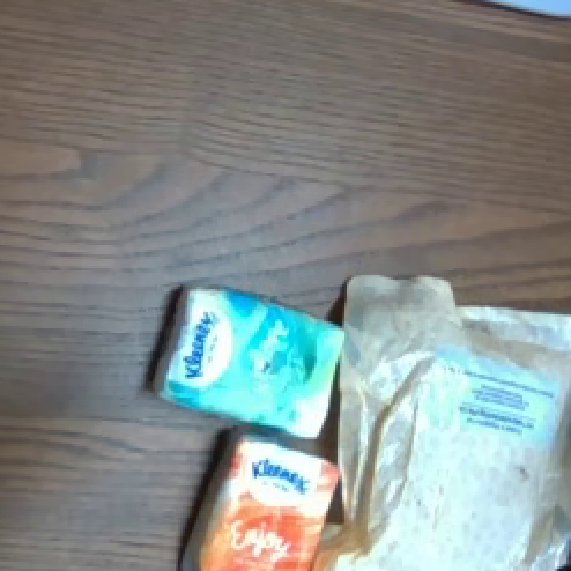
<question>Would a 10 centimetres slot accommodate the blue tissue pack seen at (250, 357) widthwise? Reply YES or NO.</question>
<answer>YES</answer>
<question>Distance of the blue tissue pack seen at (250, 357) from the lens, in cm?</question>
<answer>32.8 centimetres</answer>
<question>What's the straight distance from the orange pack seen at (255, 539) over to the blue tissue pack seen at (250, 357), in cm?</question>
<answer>8.1 centimetres</answer>
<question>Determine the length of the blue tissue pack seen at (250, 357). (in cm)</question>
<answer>7.6 centimetres</answer>
